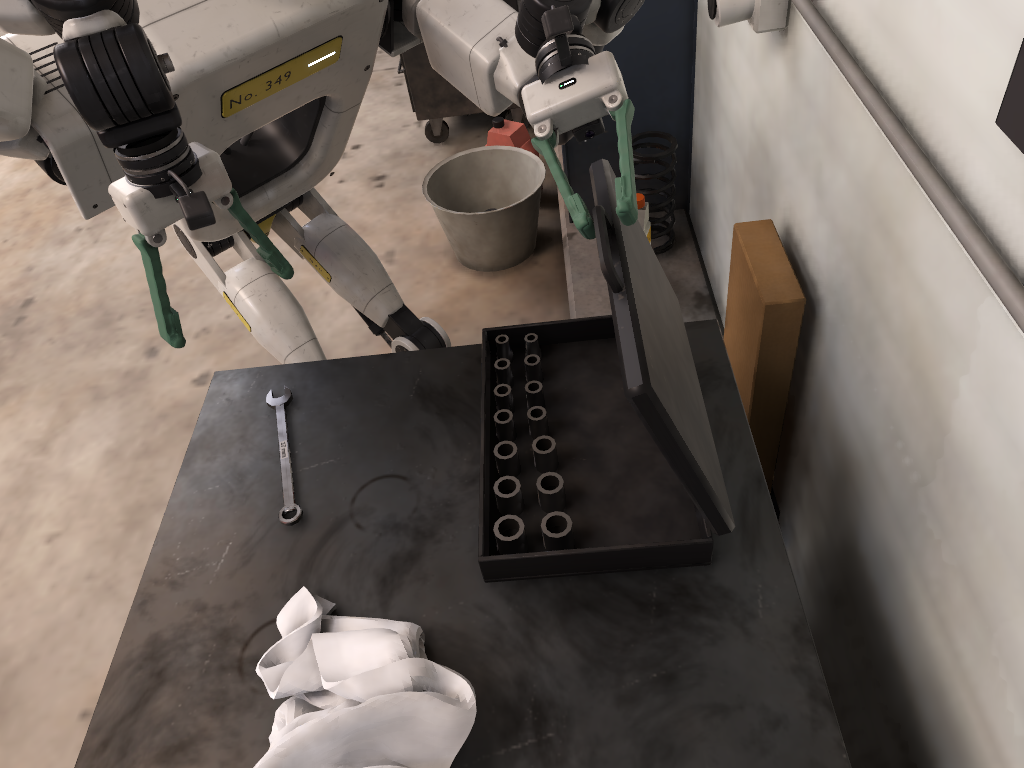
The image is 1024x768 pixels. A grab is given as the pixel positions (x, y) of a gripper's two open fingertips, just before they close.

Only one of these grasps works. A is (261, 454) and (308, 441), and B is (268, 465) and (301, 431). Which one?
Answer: A

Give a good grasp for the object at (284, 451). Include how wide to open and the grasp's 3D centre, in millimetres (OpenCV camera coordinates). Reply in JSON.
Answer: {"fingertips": [[266, 455], [303, 445]], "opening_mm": 48, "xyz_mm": [-292, 85, 1006]}

